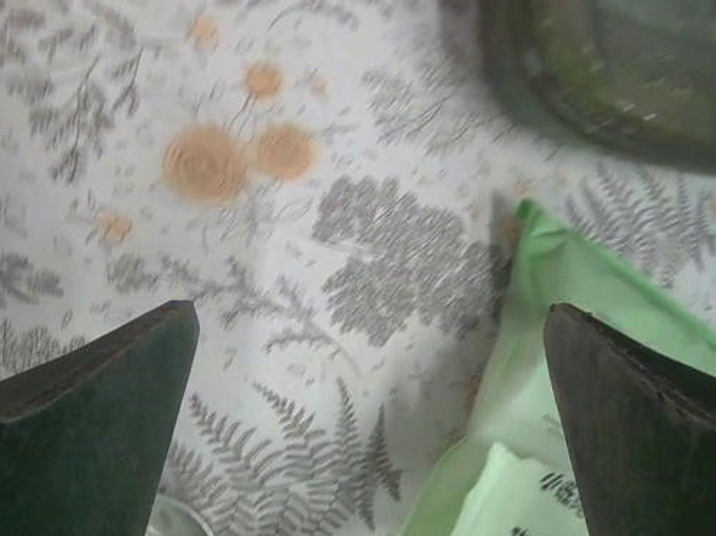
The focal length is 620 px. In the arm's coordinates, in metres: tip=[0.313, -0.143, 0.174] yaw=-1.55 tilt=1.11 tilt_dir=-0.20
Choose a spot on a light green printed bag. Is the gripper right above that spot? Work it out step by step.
Light green printed bag: at (485, 520)
Going straight down, the gripper lands at: (236, 330)
Error right in the image ≈ 0.102 m
Error up in the image ≈ -0.083 m
Image right, in the arm's axes = (cos(yaw), sin(yaw)) = (cos(-1.55), sin(-1.55)) = (0.021, -1.000)
Image up, in the arm's axes = (-sin(yaw), cos(yaw)) = (1.000, 0.021)
Move = error right · image right + error up · image up = 0.102 · (0.021, -1.000) + (-0.083) · (1.000, 0.021) = (-0.081, -0.104) m
Goal = tip + move = (0.313, -0.143) + (-0.081, -0.104) = (0.232, -0.247) m
Length of the move = √((-0.081)² + (-0.104)²) = 0.132 m
Lined up (within 0.02 m)? 0.132 ≥ 0.02, so no
